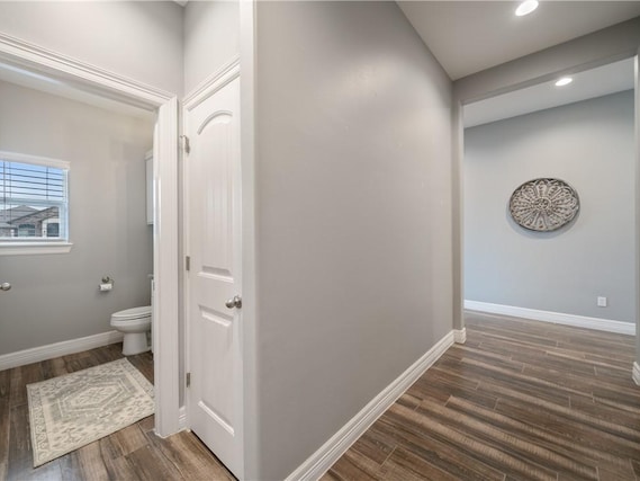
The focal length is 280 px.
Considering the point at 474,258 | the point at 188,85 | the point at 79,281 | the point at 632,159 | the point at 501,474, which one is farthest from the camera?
the point at 474,258

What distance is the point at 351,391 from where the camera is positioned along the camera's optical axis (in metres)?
1.64

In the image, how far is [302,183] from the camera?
132 centimetres

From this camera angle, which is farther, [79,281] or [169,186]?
[79,281]

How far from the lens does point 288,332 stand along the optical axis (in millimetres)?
1261

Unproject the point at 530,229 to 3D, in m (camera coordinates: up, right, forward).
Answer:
(0.16, 2.93, 4.10)

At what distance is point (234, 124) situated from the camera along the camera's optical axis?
56.1 inches

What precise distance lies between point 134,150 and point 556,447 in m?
4.55

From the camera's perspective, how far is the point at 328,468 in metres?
1.47

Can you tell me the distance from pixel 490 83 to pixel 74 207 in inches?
179

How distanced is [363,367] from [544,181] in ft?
12.8

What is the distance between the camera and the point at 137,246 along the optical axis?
3.32 meters

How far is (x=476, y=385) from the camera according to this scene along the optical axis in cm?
229

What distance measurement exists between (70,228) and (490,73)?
184 inches

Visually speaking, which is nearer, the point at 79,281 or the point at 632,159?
the point at 79,281

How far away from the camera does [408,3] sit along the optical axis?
6.79 feet

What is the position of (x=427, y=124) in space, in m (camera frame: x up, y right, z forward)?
(1.04, 0.95, 2.56)

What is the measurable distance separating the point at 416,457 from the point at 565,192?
13.0 feet

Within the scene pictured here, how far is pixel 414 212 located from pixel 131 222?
3211 mm

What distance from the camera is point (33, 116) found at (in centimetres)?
262

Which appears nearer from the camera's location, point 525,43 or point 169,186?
point 169,186

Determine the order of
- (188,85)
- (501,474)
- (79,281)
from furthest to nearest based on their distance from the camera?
(79,281)
(188,85)
(501,474)

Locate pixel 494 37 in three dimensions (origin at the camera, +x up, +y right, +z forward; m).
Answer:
(1.72, 1.47, 2.46)
